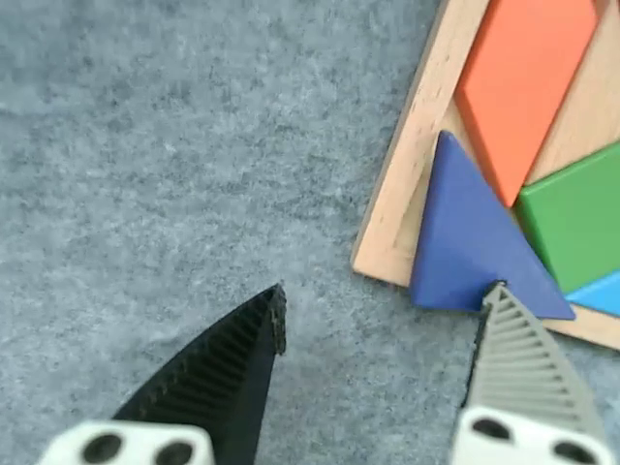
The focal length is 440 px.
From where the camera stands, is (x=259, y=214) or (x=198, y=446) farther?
(x=259, y=214)

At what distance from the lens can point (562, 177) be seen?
118 mm

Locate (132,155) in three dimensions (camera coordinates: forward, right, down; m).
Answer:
(0.124, -0.050, -0.022)

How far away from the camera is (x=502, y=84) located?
11.2 centimetres

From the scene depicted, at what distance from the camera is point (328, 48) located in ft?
0.385

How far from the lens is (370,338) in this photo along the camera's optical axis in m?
0.141

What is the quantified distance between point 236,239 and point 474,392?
77mm

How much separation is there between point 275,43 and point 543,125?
0.242 ft

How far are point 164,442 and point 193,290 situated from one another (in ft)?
0.219

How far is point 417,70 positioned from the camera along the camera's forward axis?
11.7cm

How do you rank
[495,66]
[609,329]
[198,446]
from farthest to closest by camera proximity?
[609,329] → [495,66] → [198,446]

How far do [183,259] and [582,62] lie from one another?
121 mm

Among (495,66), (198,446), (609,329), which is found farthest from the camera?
(609,329)

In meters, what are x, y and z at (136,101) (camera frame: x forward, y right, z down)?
(0.120, -0.047, -0.036)

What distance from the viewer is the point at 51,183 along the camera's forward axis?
0.125 metres

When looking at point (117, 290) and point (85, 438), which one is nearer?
point (85, 438)

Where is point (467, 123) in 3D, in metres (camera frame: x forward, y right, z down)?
(0.117, 0.042, -0.029)

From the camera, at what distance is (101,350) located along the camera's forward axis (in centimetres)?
14.0

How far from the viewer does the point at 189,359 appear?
0.095 m

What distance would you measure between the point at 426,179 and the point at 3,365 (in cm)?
14.4

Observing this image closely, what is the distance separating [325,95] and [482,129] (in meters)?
0.043

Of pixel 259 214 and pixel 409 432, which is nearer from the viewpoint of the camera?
pixel 259 214

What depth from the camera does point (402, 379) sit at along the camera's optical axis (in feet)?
0.478
